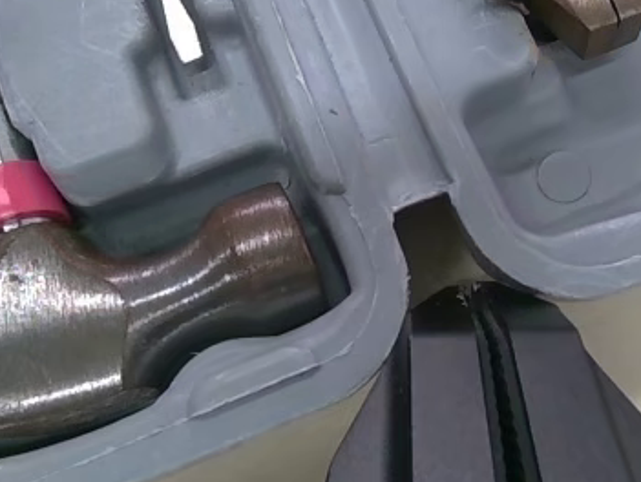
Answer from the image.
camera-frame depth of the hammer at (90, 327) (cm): 9.2
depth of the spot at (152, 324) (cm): 9.2
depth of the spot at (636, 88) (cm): 10.8
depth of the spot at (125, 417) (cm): 9.2
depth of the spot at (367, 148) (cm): 9.3
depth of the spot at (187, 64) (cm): 10.5
